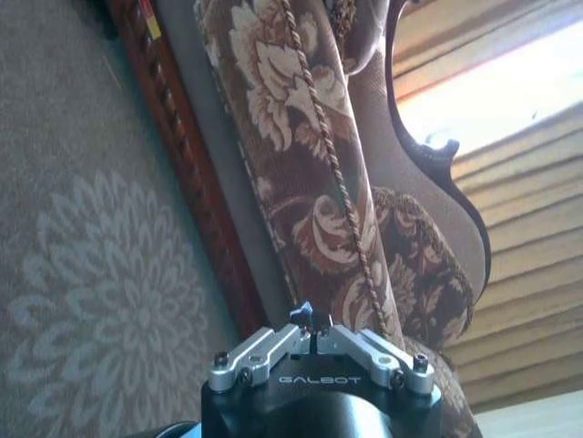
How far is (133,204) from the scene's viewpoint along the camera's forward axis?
60.9cm

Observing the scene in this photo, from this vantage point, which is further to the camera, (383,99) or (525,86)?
(525,86)

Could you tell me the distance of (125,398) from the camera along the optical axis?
1.639 ft

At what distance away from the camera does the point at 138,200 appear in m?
0.626

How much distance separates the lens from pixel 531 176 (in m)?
2.077

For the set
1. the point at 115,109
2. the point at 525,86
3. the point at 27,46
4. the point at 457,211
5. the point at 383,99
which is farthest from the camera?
the point at 525,86

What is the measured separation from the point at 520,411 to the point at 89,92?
124.32 inches

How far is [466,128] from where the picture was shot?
77.60 inches

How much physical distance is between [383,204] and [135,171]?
941 mm

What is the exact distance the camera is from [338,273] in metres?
0.608

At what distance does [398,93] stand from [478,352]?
191.0 centimetres

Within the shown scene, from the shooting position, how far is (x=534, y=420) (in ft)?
7.494

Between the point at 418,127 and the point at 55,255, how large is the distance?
2.005m

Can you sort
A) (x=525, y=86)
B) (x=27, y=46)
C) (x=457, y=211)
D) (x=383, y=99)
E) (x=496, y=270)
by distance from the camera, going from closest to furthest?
1. (x=27, y=46)
2. (x=383, y=99)
3. (x=457, y=211)
4. (x=525, y=86)
5. (x=496, y=270)

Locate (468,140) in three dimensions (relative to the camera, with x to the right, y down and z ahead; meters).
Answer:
(1.172, -0.422, 1.996)

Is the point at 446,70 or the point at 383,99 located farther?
the point at 446,70

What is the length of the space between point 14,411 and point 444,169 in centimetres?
168.6

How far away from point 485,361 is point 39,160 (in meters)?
3.185

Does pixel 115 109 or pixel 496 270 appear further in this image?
pixel 496 270

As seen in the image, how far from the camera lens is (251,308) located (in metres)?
0.729

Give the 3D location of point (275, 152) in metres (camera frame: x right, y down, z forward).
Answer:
(-0.036, -0.095, 0.532)

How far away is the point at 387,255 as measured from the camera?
124.8cm

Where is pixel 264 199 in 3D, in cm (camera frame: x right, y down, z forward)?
(-5.9, -3.4, 56.5)
